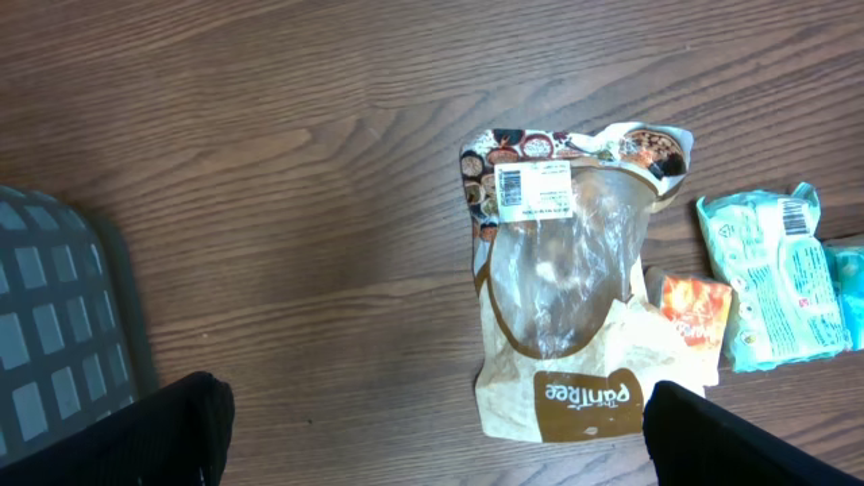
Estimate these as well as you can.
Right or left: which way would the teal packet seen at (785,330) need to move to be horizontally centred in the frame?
left

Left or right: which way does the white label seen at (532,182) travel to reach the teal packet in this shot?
right

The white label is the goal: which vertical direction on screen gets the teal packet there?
up

